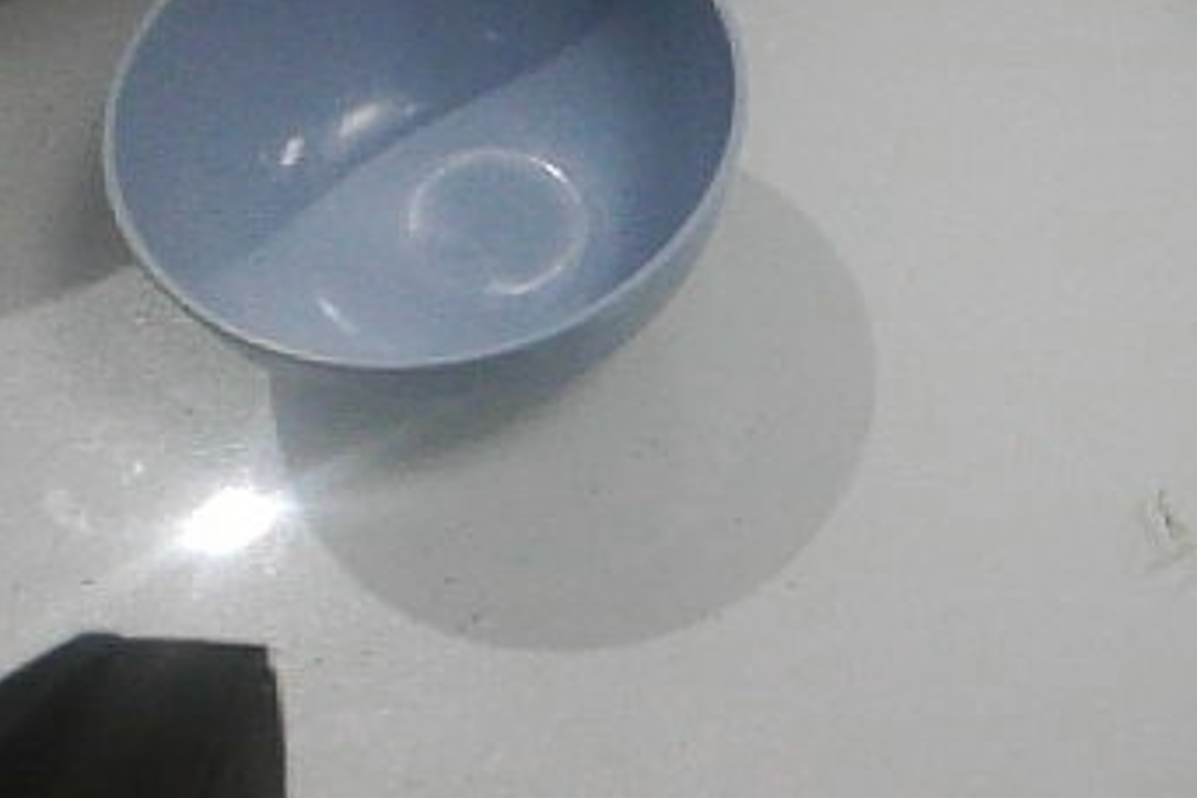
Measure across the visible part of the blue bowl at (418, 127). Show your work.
True span ≈ 13.1 cm
Edges: (106, 120), (733, 120)
Span in pixels = 733 − 106 = 627 px
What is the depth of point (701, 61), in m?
0.380
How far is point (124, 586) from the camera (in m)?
0.371
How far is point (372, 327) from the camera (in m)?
0.401
